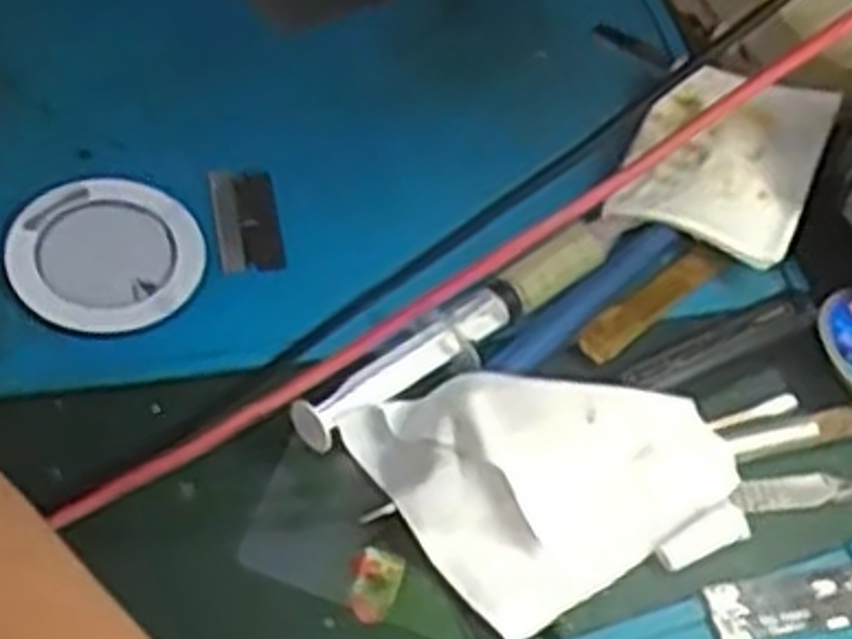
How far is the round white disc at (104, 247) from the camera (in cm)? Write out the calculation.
Edges: (2, 255), (207, 255)
True size ≈ 6.0 cm
Size in pixels = 207 - 2 = 205 px
Focal length ≈ 1360 px
Depth = focal length × true size / size in pixels = 1360 × 6.0 / 205 = 39.8 cm
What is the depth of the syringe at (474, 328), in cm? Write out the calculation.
Edges: (298, 434), (627, 225)
True size ≈ 10.9 cm
Size in pixels = √((627 - 298)² + (434 - 225)²) = 390 px
Depth = focal length × true size / size in pixels = 1360 × 10.9 / 390 = 38.0 cm
